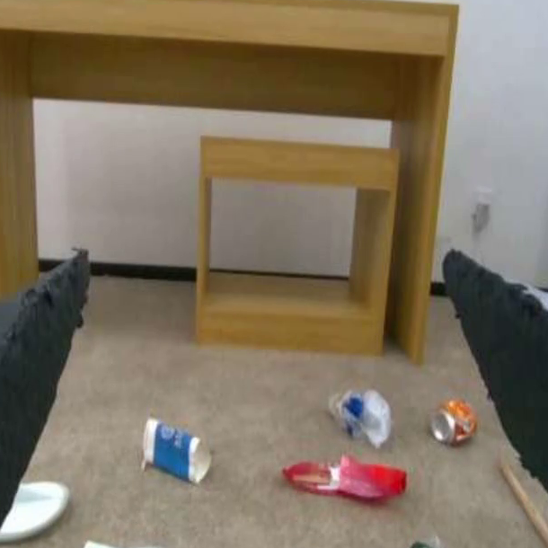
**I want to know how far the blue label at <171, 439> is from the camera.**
roughly 831mm

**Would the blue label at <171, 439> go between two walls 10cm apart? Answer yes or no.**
yes

